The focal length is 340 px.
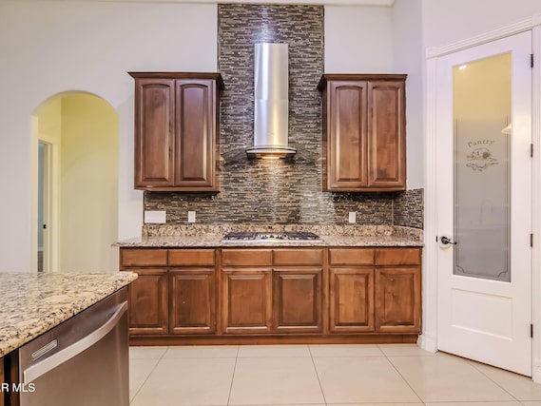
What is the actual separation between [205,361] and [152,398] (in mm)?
575

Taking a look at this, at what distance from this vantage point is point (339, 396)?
2.23 metres

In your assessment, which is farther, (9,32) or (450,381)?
(9,32)

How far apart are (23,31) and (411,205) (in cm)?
441

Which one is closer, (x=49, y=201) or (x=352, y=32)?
(x=352, y=32)

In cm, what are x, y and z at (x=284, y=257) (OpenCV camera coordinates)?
(13, 47, 300)

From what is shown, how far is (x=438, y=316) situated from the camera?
114 inches

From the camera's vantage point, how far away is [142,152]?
324cm

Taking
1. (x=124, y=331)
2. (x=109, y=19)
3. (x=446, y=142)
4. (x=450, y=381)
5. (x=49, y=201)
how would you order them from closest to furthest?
(x=124, y=331)
(x=450, y=381)
(x=446, y=142)
(x=109, y=19)
(x=49, y=201)

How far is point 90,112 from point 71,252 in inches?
76.8

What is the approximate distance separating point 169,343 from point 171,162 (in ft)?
5.39

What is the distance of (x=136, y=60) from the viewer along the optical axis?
367 cm

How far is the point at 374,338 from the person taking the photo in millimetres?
3050

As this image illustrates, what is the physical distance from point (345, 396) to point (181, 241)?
178 cm

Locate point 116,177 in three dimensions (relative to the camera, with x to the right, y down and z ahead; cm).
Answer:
(-213, -36, 477)

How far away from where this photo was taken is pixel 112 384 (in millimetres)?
1330

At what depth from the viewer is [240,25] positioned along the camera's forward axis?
3.70m

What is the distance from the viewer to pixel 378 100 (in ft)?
10.7

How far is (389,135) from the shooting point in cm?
327

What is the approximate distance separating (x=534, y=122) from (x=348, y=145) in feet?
4.67

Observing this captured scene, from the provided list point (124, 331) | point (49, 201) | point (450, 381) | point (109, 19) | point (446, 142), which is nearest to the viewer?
point (124, 331)

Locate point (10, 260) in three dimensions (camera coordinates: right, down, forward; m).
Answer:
(-2.77, 0.61, 3.68)

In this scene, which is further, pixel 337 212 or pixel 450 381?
pixel 337 212
